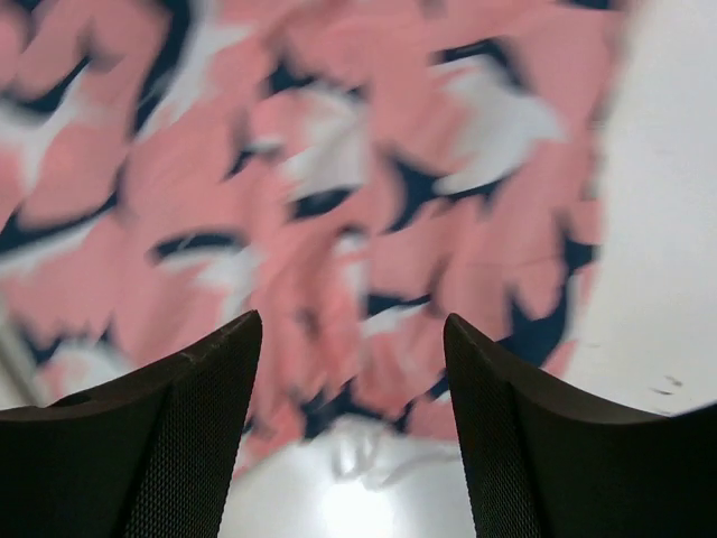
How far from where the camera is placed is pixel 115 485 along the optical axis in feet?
0.215

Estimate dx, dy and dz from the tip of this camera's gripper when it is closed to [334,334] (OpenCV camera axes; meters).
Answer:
(-0.016, 0.027, 0.159)

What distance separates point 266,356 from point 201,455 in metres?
0.207

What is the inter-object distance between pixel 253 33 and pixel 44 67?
0.541ft

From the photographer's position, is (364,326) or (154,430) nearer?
(154,430)

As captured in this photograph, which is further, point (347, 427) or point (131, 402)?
point (347, 427)

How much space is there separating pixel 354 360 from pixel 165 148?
0.682 ft

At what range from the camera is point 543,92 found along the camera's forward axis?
0.296 metres

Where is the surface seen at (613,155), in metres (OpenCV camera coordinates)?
(0.171, -0.078, 0.297)

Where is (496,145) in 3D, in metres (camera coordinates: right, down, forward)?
(0.091, -0.085, 0.300)

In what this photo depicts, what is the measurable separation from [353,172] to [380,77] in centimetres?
6.8

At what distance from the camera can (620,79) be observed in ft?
0.960

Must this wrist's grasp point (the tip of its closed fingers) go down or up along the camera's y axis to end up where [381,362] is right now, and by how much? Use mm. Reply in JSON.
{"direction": "down", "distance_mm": 47}

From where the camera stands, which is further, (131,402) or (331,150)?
(331,150)

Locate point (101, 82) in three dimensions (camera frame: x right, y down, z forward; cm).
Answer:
(-19.6, -13.9, 32.0)

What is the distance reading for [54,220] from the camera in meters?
0.327

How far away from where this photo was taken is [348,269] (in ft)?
1.018

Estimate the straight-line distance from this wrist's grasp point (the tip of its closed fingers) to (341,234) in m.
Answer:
0.168

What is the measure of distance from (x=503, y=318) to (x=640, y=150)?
149 millimetres

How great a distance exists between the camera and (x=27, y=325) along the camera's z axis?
1.055ft

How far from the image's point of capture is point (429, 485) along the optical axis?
322mm

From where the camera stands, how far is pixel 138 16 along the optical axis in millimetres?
312

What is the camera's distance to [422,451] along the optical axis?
319mm

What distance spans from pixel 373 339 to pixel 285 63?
20.4 cm

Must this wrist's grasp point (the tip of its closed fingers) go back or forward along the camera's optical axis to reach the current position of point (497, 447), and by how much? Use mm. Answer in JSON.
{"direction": "back", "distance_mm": 63}
